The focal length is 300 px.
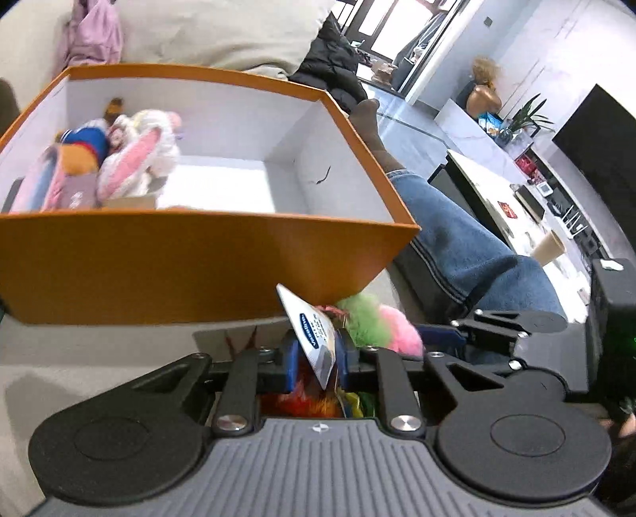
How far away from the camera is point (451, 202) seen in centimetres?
35.6

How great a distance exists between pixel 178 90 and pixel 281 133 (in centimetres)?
13.8

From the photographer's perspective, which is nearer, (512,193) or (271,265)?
(271,265)

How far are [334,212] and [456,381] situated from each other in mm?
232

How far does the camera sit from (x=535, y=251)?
0.612 metres

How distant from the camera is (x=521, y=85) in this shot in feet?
5.923

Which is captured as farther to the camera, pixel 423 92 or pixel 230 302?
pixel 423 92

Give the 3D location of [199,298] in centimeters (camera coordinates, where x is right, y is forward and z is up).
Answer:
(-8.2, 19.1, -2.1)

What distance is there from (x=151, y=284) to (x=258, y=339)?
104 mm

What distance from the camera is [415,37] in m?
2.659

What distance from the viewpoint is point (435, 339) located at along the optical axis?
22.8cm

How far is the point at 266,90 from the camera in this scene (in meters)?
0.282

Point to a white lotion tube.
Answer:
[310, 334]

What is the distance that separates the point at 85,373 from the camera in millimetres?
155

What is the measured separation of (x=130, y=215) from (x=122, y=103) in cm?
21.8

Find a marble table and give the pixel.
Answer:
(512, 198)

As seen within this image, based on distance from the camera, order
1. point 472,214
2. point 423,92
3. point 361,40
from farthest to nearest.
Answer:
point 361,40 > point 423,92 > point 472,214

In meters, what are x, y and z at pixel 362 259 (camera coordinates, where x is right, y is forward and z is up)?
(0.030, 0.210, 0.005)

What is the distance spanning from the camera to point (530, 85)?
68.02 inches

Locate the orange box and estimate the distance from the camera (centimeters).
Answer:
(158,262), 14.8 centimeters
